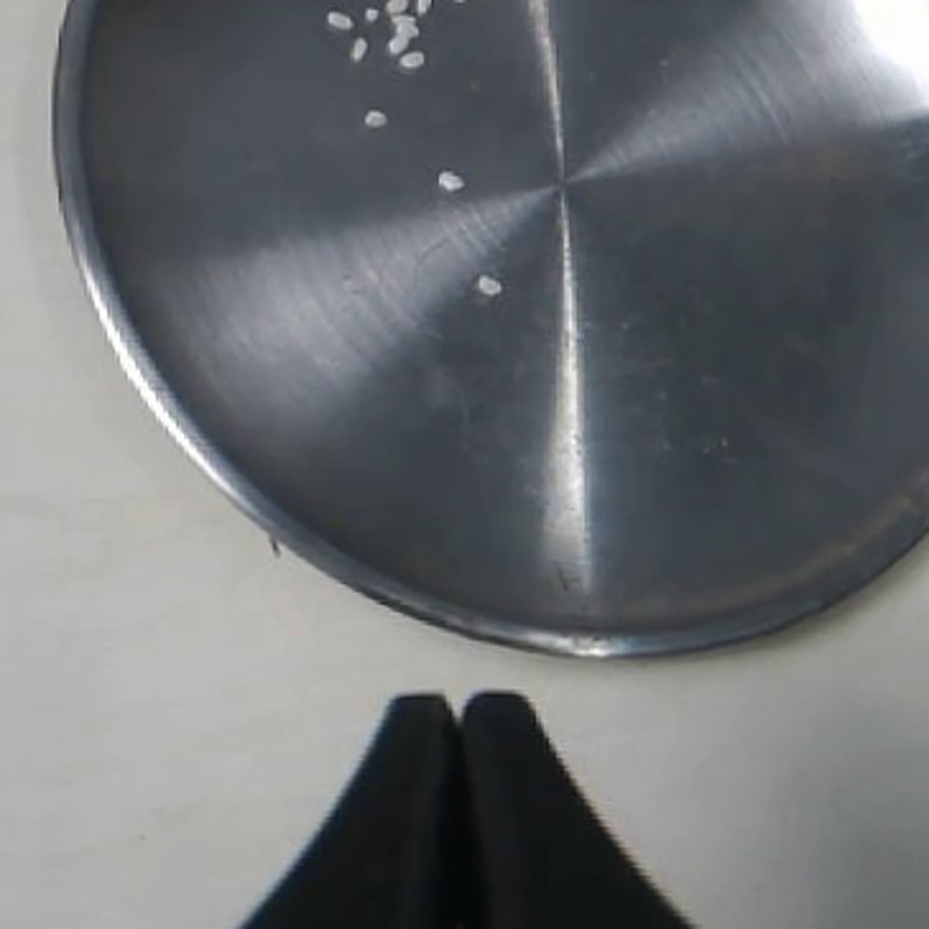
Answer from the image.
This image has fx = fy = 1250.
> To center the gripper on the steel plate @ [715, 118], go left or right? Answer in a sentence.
Relative to the end effector, the steel plate falls on the right.
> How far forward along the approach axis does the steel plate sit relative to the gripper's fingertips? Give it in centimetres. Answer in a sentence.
Projected onto the approach axis, the distance from the fingertips to the steel plate comes to 18.1 cm.
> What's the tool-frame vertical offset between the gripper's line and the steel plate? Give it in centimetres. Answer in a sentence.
For the arm to point straight at the steel plate, its up/down shift in the gripper's own frame is 4.4 cm up.
